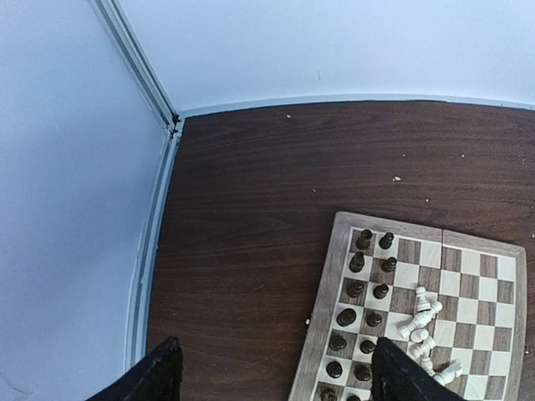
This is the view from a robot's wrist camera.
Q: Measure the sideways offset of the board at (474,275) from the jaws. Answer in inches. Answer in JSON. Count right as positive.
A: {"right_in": 9.7}
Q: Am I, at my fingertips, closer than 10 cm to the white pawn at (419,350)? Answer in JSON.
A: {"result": false}
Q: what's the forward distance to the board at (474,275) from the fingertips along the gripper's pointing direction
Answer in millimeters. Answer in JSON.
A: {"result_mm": 165}
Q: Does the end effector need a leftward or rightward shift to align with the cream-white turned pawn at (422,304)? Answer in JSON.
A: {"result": "right"}
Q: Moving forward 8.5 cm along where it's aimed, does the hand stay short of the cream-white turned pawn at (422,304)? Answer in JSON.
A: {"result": true}
